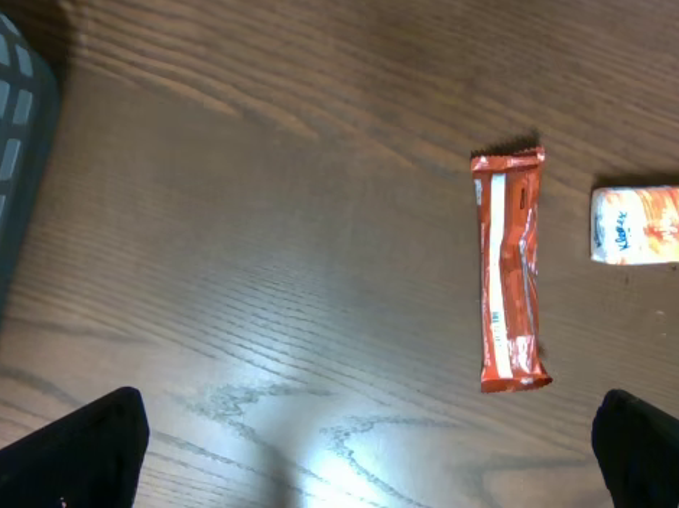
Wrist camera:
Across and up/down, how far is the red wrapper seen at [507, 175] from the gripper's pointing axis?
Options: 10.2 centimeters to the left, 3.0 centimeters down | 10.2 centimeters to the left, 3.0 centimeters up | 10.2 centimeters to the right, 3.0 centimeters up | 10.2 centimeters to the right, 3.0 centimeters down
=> 10.2 centimeters to the right, 3.0 centimeters down
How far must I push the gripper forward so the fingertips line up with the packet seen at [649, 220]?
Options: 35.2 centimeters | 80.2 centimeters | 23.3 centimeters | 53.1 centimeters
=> 23.3 centimeters
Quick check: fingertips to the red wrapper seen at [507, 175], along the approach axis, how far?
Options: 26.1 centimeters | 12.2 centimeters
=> 26.1 centimeters
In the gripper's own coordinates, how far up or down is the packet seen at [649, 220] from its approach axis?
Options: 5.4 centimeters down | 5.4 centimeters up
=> 5.4 centimeters down
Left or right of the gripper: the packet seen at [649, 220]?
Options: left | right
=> right
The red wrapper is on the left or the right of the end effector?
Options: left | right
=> right
